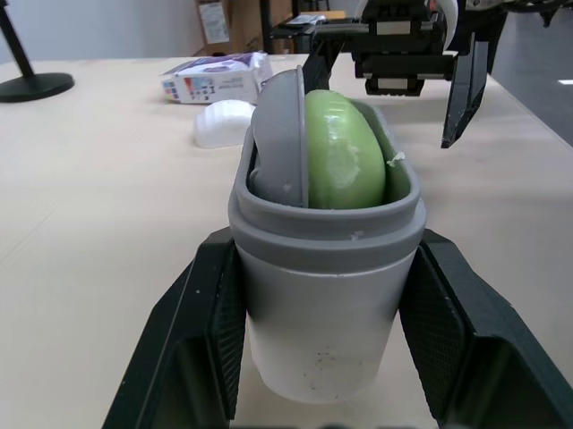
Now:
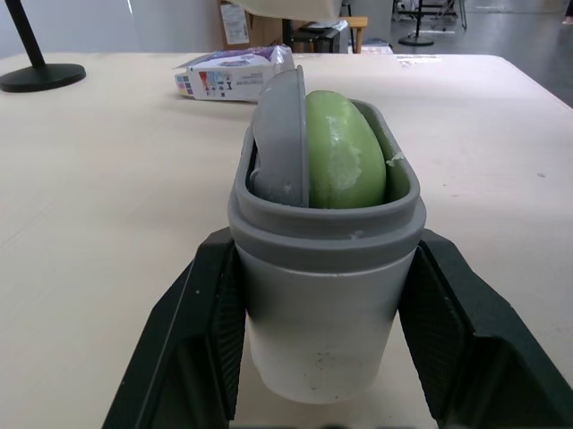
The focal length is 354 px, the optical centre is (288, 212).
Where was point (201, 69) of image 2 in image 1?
[186, 75]
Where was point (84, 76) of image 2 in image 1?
[73, 84]
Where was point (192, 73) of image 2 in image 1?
[178, 79]
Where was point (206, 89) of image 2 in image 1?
[191, 94]
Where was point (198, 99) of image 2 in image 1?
[184, 103]
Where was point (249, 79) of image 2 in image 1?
[230, 84]
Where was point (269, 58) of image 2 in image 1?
[247, 64]
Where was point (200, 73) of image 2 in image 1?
[185, 79]
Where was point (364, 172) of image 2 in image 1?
moved
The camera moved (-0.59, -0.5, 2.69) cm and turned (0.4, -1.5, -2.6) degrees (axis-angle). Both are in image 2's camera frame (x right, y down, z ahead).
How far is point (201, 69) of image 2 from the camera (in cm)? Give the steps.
Match in image 1: (186, 75)
Lens distortion: small
Corrected for the turn = (186, 75) rotated by (-0.4, 1.5, 2.6) degrees = (202, 75)
Disparity in y = 75 - 69 = 6 px, too small to triangulate
Estimated depth ~ 35.1 cm
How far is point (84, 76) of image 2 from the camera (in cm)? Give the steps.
Match in image 1: (73, 84)
Lens distortion: small
Corrected for the turn = (73, 84) rotated by (-0.4, 1.5, 2.6) degrees = (92, 79)
Disparity in x = 92 - 84 = 8 px, too small to triangulate
Estimated depth ~ 46.8 cm
